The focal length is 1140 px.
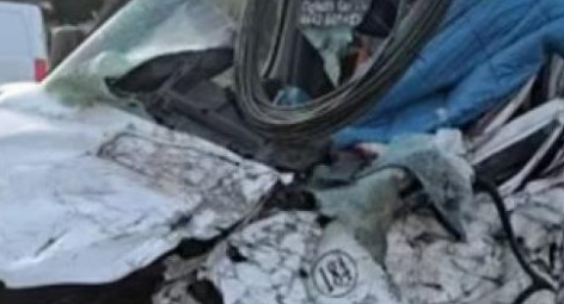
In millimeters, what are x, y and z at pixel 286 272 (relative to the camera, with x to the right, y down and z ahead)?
(12, 319, 3026)

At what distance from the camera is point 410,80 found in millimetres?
3700

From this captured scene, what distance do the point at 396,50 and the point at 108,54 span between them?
3.95 ft

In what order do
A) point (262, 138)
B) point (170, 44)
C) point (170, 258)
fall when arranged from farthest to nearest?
point (170, 44), point (262, 138), point (170, 258)

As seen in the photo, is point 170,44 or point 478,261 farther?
point 170,44

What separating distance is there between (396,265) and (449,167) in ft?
1.13

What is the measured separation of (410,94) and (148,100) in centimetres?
87

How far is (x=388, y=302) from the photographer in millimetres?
3079

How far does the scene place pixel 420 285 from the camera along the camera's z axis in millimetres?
3160

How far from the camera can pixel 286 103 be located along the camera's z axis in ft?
12.8

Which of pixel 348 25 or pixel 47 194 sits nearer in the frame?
pixel 47 194

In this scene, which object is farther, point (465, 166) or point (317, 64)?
point (317, 64)

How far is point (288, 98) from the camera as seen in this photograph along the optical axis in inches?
155

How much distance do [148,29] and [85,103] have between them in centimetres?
69

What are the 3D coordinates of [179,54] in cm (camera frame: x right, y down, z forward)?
(-37, -35, 418)

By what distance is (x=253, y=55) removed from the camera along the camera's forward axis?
402 centimetres

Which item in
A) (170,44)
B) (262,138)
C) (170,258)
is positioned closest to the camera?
(170,258)

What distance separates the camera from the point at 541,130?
357cm

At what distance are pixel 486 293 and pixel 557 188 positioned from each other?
44 centimetres

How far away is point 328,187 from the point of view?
330 centimetres

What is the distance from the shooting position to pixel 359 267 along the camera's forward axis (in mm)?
3105

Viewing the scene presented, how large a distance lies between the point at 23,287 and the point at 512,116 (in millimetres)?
1659

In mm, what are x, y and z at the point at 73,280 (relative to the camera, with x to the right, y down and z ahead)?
(-517, 322, 2900)
